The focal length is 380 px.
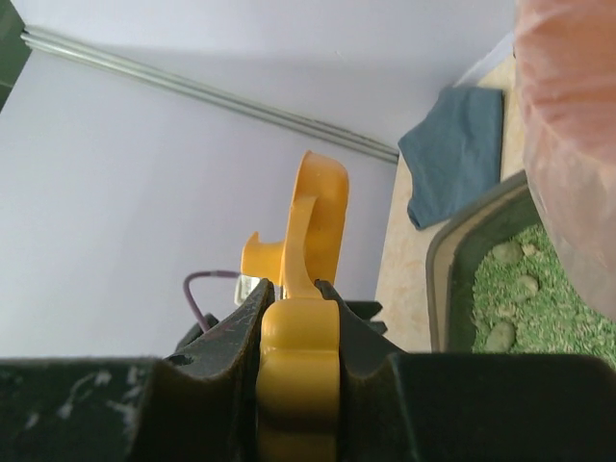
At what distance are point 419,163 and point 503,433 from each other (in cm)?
74.5

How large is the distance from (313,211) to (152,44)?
843 millimetres

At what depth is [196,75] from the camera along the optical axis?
3.001ft

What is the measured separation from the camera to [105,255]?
2.689 ft

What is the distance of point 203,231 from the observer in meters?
0.88

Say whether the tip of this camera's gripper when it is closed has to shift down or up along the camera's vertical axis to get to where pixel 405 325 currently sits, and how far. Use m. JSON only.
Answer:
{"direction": "down", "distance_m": 0.150}

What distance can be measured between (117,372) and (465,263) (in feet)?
1.68

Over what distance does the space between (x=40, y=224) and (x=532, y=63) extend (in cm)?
93.2

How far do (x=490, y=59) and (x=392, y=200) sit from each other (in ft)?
1.24

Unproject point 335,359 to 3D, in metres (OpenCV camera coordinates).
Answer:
(0.005, 0.025, 0.075)

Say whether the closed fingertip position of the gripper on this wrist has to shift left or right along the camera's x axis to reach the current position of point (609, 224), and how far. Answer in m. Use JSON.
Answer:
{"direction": "right", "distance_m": 0.092}

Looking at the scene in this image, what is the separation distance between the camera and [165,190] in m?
0.88

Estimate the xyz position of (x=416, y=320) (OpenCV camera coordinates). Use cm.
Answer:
(19.2, 15.4, 66.9)

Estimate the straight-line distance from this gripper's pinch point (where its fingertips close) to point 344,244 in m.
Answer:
0.81

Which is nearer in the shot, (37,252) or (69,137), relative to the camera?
(37,252)

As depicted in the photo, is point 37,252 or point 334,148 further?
point 334,148

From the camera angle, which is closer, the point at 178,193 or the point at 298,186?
the point at 298,186

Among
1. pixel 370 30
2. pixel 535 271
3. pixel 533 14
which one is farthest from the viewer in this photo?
pixel 370 30

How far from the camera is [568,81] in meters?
0.15

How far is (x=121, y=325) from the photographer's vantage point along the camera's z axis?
0.80m

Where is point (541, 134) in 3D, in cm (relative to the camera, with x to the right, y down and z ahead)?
(8.8, -3.8, 14.0)

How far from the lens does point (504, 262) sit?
0.45 meters

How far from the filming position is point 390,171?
1036mm

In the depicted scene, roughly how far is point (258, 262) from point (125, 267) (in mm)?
757

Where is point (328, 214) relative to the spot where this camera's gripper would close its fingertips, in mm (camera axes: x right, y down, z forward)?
(15, -31, 52)

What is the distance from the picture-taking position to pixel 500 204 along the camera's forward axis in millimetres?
398

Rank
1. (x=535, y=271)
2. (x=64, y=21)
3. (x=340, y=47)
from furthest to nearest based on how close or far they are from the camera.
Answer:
(x=64, y=21) > (x=340, y=47) > (x=535, y=271)
